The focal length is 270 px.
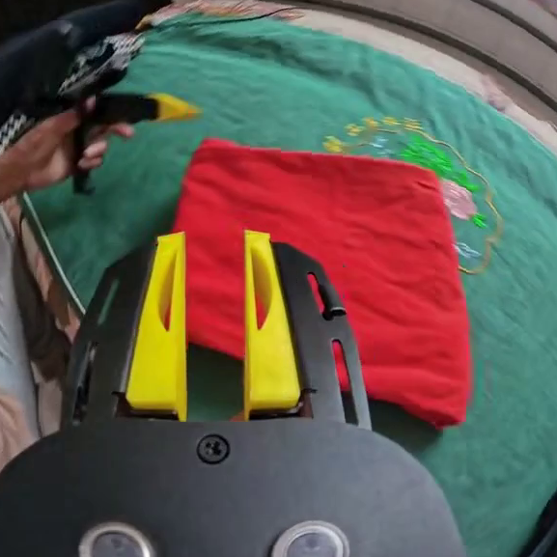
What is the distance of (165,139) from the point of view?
1.773ft

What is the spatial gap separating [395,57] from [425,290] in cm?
78.9

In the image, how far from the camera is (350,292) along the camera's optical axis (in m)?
0.37

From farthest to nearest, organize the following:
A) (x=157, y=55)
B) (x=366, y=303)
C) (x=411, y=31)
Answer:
(x=411, y=31) → (x=157, y=55) → (x=366, y=303)

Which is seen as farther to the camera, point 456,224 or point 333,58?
point 333,58

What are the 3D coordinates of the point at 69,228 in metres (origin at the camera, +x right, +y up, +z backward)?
(-0.427, 0.096, -0.440)

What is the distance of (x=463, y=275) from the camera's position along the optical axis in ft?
1.42

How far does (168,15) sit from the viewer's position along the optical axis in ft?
2.82

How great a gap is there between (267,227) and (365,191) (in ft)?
0.55

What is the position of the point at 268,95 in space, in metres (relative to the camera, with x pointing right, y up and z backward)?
(-0.007, 0.471, -0.604)

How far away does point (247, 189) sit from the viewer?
1.349ft

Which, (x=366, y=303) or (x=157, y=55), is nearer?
(x=366, y=303)

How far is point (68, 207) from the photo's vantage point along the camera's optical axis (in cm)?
45.8

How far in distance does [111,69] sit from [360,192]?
889mm

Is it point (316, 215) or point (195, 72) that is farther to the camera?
point (195, 72)

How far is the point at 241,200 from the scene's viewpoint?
0.41 m

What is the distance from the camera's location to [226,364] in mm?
373

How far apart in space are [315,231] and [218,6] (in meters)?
1.34

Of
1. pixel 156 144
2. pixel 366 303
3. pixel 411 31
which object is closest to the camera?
pixel 366 303

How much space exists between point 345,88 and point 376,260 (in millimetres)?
541

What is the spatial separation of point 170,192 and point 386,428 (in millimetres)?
547

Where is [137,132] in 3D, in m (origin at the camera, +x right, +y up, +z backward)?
(-0.343, 0.364, -0.548)

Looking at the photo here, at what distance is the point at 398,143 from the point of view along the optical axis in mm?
549
